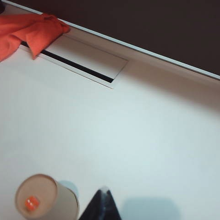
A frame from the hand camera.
Relative to my fingers, the cup at column 48, row 203 is on my left.
The gripper's remaining advance to be level with the cup at column 48, row 203 is 10 cm.
On the wrist cam picture, the cup at column 48, row 203 is away from where the fingers aim, vertically, by 15 cm down.
